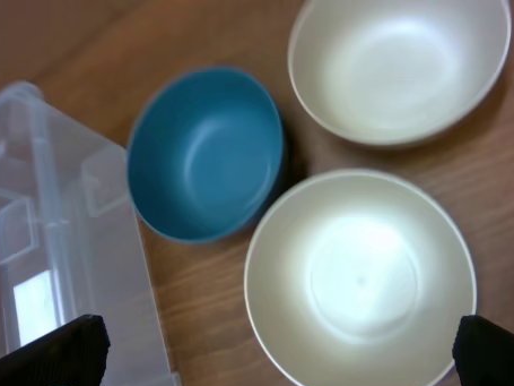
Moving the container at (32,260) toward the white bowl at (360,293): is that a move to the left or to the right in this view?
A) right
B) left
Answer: A)
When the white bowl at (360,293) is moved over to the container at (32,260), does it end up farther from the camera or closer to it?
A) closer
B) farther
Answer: B)
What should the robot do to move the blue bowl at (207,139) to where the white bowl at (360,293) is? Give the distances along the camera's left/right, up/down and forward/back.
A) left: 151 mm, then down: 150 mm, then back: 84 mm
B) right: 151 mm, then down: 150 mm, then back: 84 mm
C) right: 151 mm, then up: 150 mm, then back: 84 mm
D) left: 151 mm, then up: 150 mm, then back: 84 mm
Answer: B)
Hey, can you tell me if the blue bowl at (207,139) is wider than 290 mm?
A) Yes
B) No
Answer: B)
